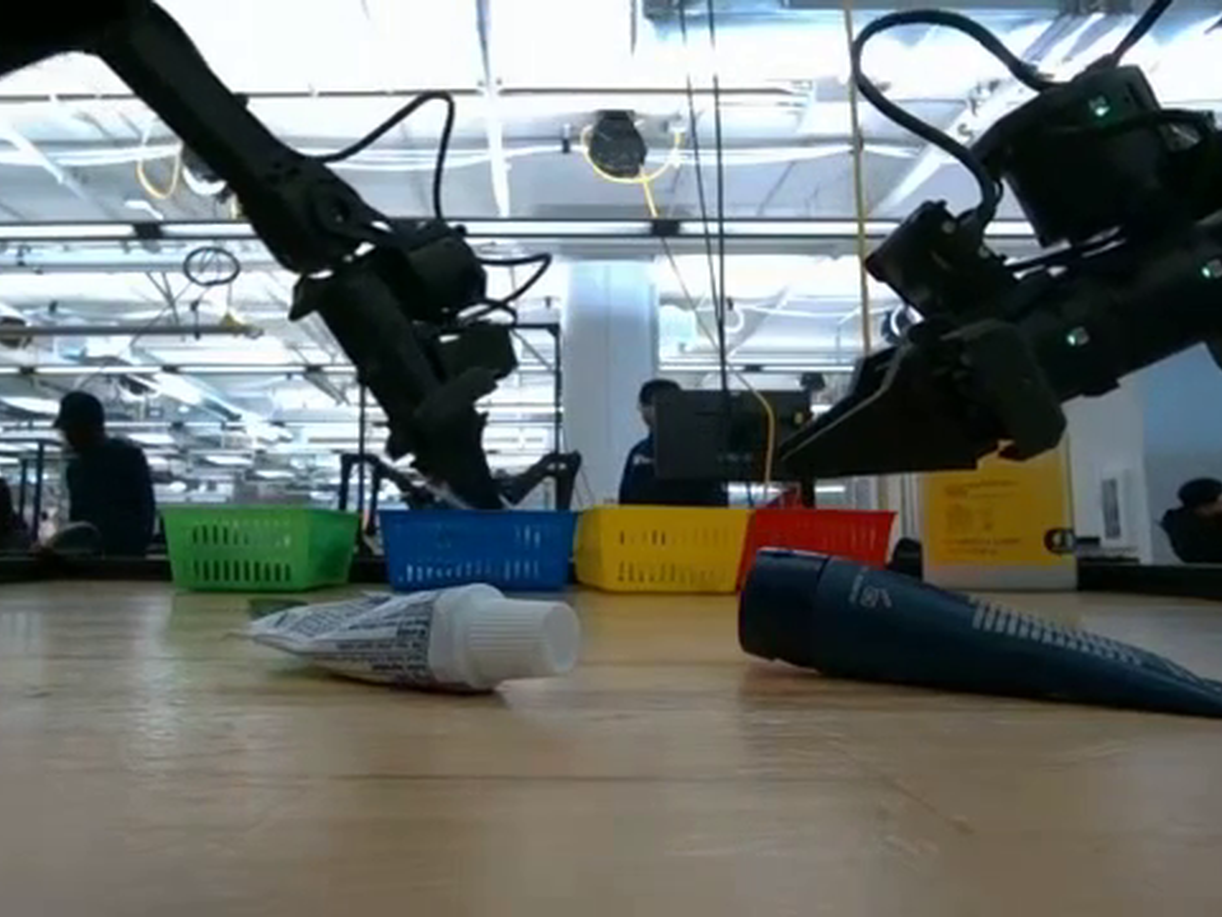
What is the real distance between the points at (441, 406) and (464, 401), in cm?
1.6
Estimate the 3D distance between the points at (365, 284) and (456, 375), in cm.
11.8
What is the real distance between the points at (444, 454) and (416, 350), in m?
0.080
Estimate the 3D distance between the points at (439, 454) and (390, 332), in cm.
9.6
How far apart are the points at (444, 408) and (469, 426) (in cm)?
5.9
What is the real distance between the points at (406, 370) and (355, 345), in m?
0.042
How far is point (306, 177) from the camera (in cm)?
57.9
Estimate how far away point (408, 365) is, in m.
0.604
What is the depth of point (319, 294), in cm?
59.7
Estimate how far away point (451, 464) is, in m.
0.607
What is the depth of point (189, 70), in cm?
54.8
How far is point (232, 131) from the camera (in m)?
0.562
